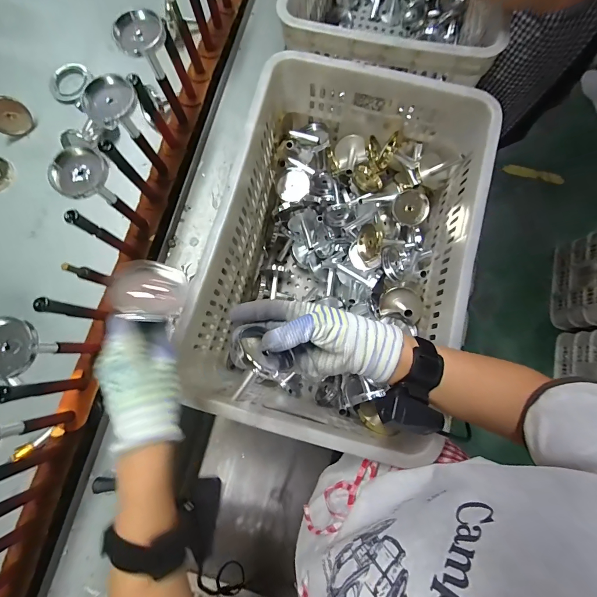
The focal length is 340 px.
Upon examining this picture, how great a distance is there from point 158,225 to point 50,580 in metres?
0.539

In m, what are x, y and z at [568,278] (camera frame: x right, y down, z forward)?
(0.872, -0.068, 1.083)

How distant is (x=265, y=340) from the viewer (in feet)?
1.120

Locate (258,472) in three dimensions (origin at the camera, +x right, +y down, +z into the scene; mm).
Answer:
(-81, 341, 675)

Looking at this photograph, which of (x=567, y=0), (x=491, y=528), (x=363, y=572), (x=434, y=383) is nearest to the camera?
(x=491, y=528)

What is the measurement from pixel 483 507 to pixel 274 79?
55.6 centimetres

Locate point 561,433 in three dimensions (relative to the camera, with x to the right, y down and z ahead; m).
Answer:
(0.212, 0.108, 0.275)

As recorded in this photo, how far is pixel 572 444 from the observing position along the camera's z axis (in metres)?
0.260

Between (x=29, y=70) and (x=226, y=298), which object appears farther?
(x=29, y=70)

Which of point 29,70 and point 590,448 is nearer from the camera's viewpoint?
point 590,448

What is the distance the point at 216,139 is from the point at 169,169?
0.104 meters

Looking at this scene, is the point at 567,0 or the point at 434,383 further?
the point at 567,0

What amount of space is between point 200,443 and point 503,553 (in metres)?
0.583

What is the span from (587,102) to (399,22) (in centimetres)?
81.5

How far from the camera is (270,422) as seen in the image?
1.333 ft

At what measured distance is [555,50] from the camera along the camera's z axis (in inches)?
20.78

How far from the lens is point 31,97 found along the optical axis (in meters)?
0.625

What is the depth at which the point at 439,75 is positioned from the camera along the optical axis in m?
0.516

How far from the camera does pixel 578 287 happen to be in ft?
3.421

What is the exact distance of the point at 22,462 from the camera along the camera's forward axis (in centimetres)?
46.4

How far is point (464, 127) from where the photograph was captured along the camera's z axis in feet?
1.671

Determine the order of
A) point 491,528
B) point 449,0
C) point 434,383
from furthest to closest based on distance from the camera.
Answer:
point 449,0 → point 434,383 → point 491,528

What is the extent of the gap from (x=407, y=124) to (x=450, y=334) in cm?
37.9
